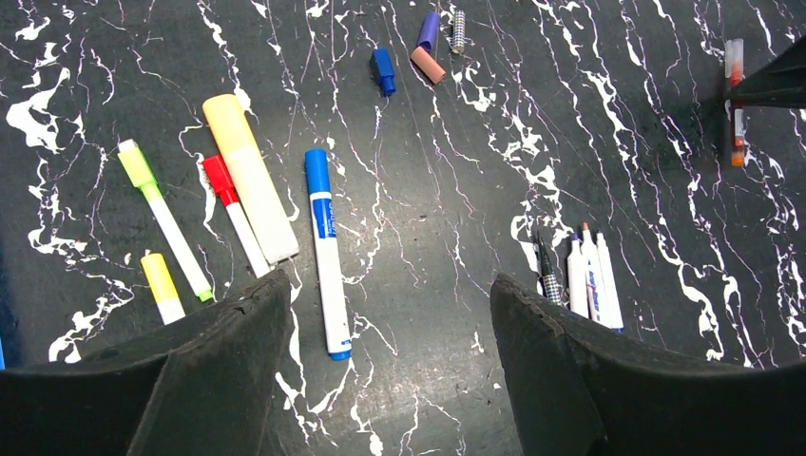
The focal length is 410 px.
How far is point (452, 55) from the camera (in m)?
0.346
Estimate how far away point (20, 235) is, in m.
0.245
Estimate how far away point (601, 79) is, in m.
0.383
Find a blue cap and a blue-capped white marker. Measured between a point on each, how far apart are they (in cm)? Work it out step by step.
Blue cap: pixel (315, 156), depth ≈ 28.4 cm
Blue-capped white marker: pixel (328, 266), depth ≈ 27.5 cm
Difference in the image plane ≈ 7.6 cm
Depth difference = 28.4 - 27.5 = 0.9 cm
Total distance = sqrt(difference in the image plane^2 + depth difference^2) = sqrt(7.6^2 + 0.9^2) = 7.7 cm
